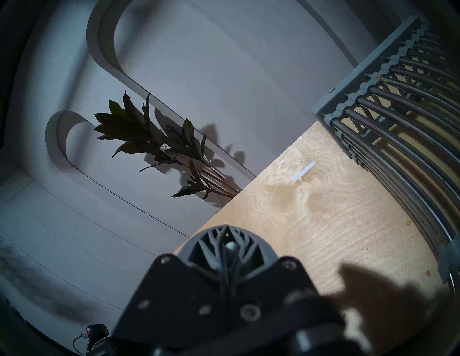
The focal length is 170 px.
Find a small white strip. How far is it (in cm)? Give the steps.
Position in the image: (305, 170)
Edges: (294, 179), (315, 162)
Apparent size = √((315 − 294)² + (179 − 162)²) = 27 px
Actual size ≈ 4.4 cm
Distance from the camera = focal length × actual size / apparent size = 170 × 4.4 / 27 = 27.7 cm
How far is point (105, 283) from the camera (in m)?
1.65
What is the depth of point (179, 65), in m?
1.37
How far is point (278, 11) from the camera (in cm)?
100.3
